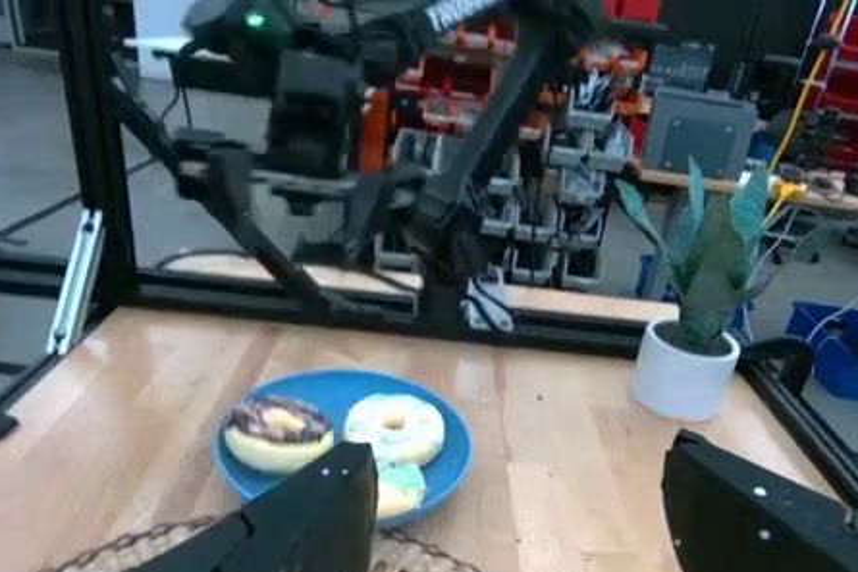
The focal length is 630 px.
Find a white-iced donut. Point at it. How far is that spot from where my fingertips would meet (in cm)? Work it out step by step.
Where the fingertips would meet: at (520, 456), depth: about 10.9 cm
White-iced donut: at (394, 422), depth: about 49.9 cm
Ahead = object depth - fingertip depth = 49.9 - 10.9 = 39.0 cm
Right of the fingertips: about -6.3 cm
Down from the fingertips: about 3.9 cm
Total distance = sqrt(ahead^2 + right^2 + down^2) = sqrt(39.0^2 + (-6.3)^2 + 3.9^2) = 39.7 cm
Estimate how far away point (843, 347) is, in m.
2.319
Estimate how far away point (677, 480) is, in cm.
9.8
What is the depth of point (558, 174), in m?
2.150
